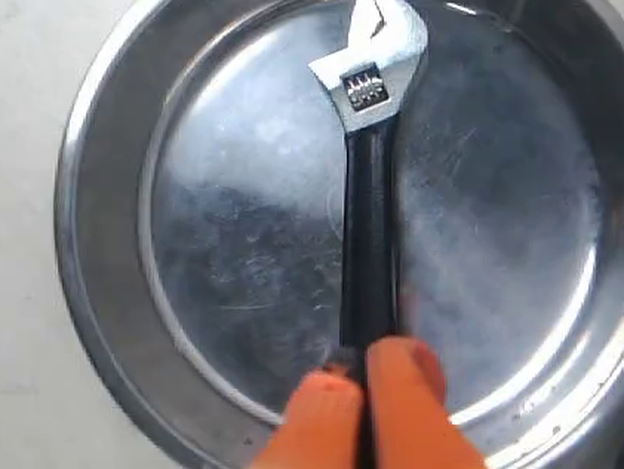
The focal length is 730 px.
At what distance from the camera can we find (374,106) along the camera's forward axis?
0.288 m

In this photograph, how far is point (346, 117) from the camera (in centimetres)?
29.0

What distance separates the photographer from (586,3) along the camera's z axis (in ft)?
0.814

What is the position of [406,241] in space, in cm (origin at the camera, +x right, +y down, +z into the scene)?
(3.8, 0.3, 29.4)

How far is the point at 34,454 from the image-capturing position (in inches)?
12.57

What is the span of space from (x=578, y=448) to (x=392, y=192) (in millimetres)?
118

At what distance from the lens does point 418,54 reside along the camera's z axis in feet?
0.929

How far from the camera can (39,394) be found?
320 millimetres

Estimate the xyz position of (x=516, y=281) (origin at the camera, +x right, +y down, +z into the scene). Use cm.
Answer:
(8.1, 1.9, 28.6)

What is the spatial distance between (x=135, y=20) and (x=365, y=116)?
0.095 m

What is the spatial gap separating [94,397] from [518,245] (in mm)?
185

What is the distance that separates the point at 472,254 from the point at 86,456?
0.586 ft

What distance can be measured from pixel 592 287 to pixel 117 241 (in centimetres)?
18.8

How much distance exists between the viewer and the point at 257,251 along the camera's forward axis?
30.3 centimetres

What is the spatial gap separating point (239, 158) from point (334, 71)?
0.053 m

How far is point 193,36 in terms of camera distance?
0.974 feet

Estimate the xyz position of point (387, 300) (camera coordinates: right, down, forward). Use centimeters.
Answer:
(2.9, 2.6, 28.4)

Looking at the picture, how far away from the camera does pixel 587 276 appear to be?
0.921ft
